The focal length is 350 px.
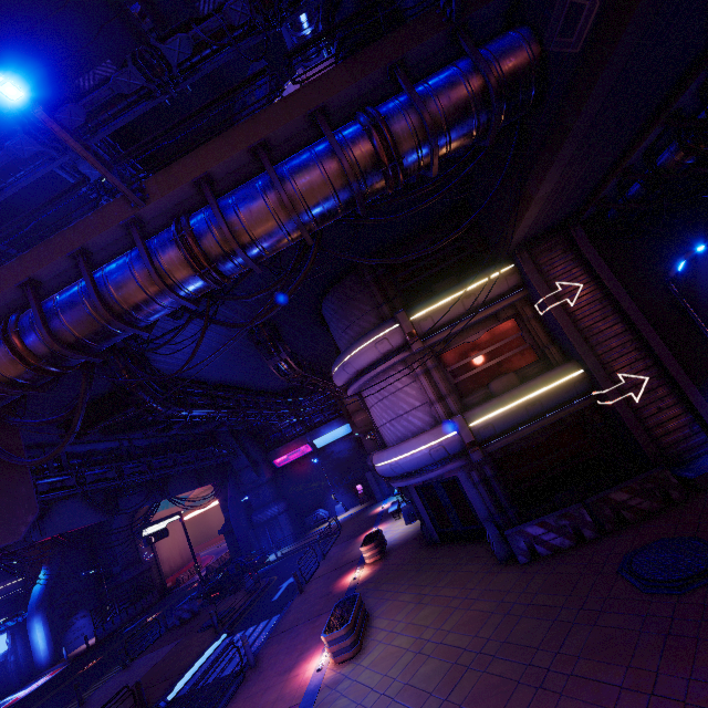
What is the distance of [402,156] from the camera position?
26.3 ft

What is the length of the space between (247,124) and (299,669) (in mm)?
15549

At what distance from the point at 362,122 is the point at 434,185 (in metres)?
2.44

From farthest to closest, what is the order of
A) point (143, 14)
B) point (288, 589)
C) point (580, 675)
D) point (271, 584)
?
point (271, 584), point (288, 589), point (143, 14), point (580, 675)

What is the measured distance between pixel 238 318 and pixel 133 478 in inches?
543

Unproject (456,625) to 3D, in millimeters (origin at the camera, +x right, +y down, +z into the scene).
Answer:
(2760, 7324, 9547)

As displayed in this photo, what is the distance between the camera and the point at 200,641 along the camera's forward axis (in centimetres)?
1858

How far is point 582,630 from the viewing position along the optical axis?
7.39 m

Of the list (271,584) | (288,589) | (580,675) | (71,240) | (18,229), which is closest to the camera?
(580,675)

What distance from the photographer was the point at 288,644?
13305 mm

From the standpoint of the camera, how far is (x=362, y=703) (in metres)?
8.41

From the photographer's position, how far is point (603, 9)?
19.1 feet

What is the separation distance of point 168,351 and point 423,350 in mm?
11182

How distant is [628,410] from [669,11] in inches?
418

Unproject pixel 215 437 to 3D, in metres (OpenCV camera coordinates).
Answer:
(-13.86, 8.34, 35.34)

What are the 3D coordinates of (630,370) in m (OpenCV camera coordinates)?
(9.65, 0.56, 12.38)

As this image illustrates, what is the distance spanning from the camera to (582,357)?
12516 millimetres

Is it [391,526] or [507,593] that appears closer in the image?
[507,593]

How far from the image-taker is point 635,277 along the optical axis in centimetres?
1302

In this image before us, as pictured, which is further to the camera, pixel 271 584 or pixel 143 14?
pixel 271 584

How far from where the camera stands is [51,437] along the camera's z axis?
60.8 ft

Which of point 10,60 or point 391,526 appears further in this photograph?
point 391,526

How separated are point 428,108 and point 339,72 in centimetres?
215
